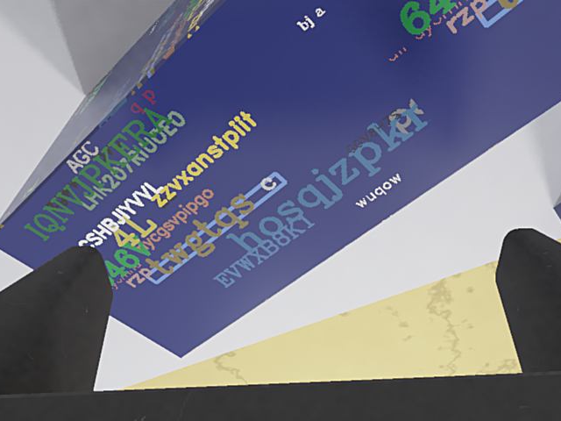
**Question:** Which is closest to the camera between the box at 280,141 and pixel 47,285? Return JSON.
**Answer:** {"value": "pixel 47,285"}

**Question:** Pixel 421,325 — depth (cm)? Return JSON.
**Answer:** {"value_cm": 31.1}

**Question:** Is it pixel 469,103 or pixel 544,205 that's closer to the camera? Return JSON.
**Answer:** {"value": "pixel 469,103"}

**Question:** What's the camera depth reading for pixel 150,83 (cm)? Return JSON.
**Answer:** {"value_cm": 12.7}

**Question:** Tell me the distance from the viewpoint to pixel 136,241. [cm] Return JSON.
**Answer:** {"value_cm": 15.6}

**Question:** Please tell me the depth of pixel 325,210 as seen from the camera. [cm] Return JSON.
**Answer:** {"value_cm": 14.8}

**Question:** distance from the box at 280,141 to pixel 150,83 (cm)? Return JSON.
**Answer:** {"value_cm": 3.3}

